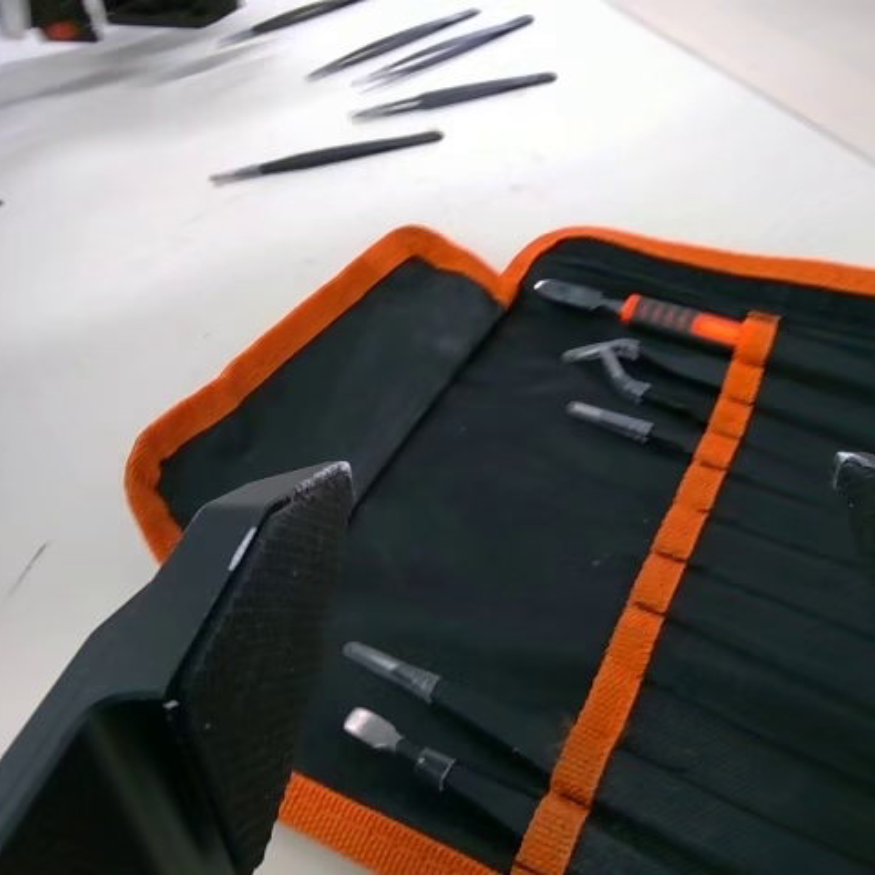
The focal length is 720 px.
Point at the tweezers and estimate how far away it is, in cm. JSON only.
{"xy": [440, 53], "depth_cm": 40.7}
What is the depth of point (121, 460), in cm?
21.9
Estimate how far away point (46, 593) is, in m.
0.189
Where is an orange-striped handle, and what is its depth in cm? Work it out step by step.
Position in the image: (675, 319)
Opposite edges: (621, 307), (736, 335)
Size in pixels = √((736 − 621)² + (335 − 307)²) = 118 px
True size ≈ 3.8 cm
Distance = focal length × true size ÷ size in pixels = 720 × 3.8 ÷ 118 = 23.2 cm
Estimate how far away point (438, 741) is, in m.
0.156
